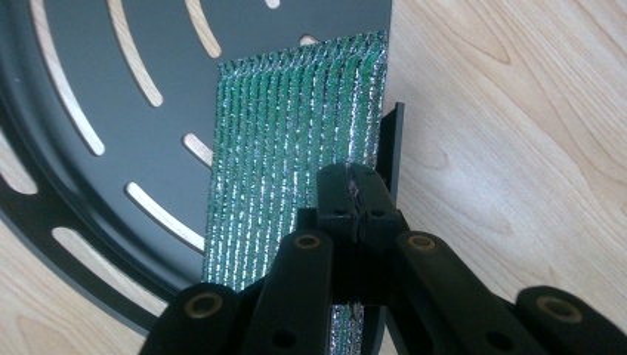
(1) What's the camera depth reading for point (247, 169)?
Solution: 148 mm
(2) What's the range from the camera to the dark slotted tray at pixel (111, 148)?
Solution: 170 mm
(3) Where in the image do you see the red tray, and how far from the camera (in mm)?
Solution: can't see any red tray
